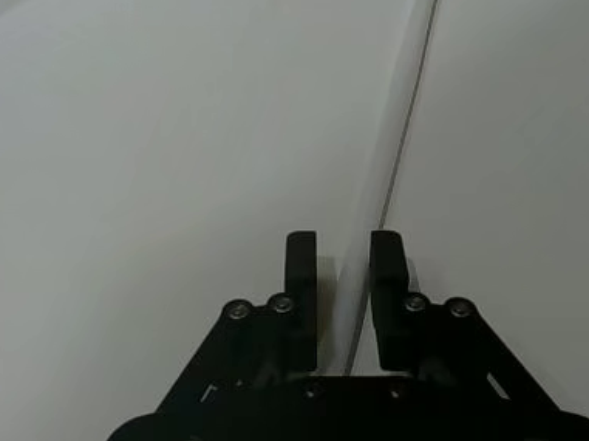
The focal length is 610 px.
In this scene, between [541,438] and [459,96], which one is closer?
[541,438]

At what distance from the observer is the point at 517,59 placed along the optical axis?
8.82 inches

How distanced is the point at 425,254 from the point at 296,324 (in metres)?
0.050

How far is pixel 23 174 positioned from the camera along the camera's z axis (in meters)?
0.199

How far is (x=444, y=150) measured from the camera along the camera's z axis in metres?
0.203

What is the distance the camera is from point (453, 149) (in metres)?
0.203

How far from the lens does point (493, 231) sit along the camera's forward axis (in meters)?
0.185

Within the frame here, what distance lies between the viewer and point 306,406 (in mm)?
116

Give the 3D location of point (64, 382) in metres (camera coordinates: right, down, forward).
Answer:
(-0.061, 0.043, 0.165)

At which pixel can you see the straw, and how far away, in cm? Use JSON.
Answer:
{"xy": [401, 107], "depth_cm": 21.1}

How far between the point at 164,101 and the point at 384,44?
0.284 feet

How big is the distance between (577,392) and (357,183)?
3.35 inches

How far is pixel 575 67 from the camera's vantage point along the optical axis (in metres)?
0.221

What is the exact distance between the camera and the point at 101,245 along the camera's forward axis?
7.33 inches

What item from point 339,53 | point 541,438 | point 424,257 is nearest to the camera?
point 541,438

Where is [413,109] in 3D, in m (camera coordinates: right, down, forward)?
(0.042, -0.039, 0.211)

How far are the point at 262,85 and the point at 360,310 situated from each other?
0.091 m
